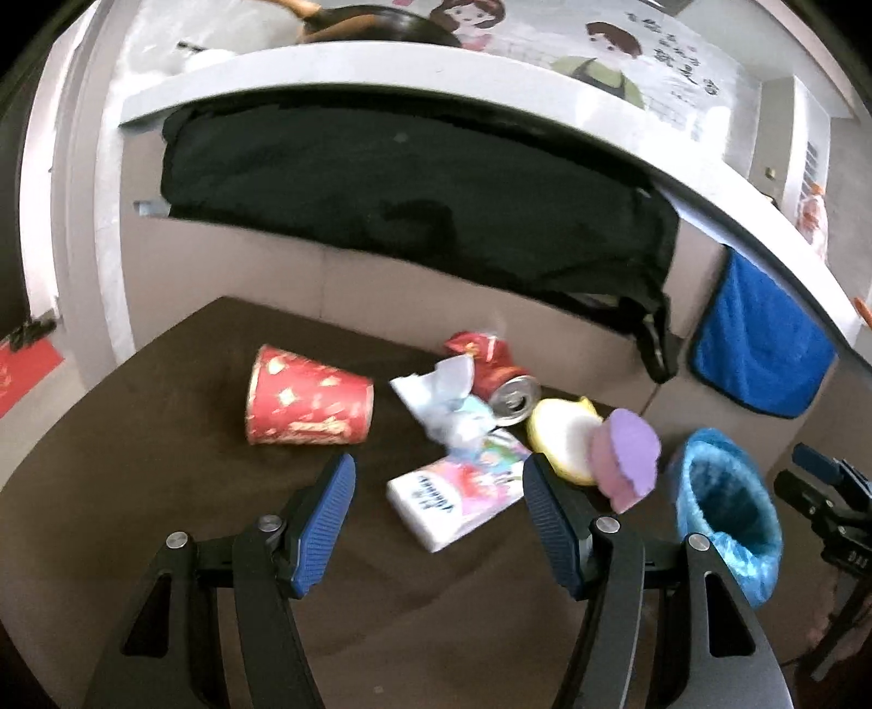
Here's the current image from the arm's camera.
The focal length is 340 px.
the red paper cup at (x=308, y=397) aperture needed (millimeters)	60
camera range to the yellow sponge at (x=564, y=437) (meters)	0.29
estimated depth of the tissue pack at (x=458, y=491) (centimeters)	21
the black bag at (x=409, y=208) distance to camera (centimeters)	30
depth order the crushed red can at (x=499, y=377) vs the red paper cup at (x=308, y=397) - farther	crushed red can
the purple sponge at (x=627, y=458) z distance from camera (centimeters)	24
